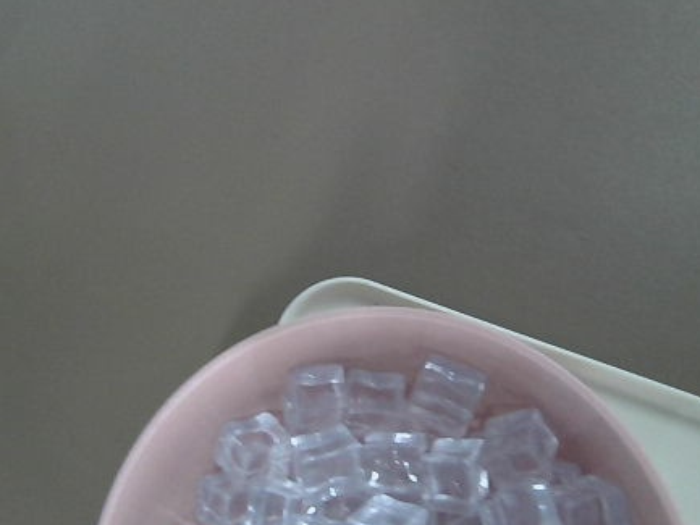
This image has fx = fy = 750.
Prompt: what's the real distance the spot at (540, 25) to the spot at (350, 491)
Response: Looks like 23.9 centimeters.

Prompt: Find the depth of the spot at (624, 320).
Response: Somewhere near 32.9 centimeters.

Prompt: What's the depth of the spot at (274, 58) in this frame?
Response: Somewhere near 39.6 centimeters.

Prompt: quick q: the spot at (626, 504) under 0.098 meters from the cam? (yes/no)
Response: no

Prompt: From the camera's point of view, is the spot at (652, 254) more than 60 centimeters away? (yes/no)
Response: no

